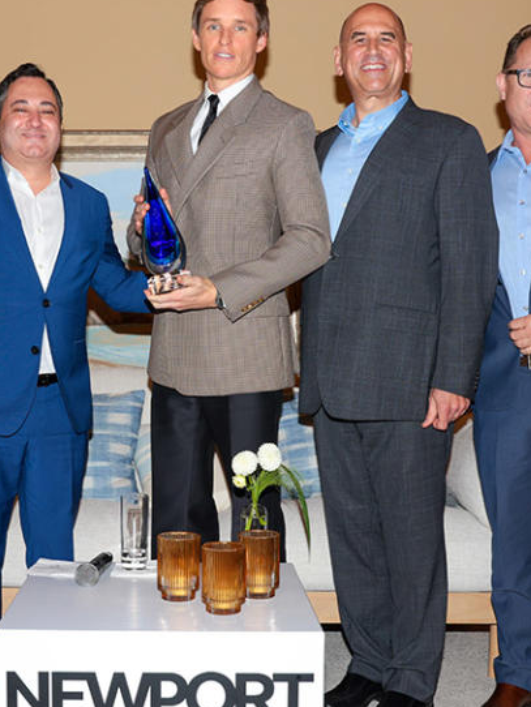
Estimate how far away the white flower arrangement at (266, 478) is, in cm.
238.3
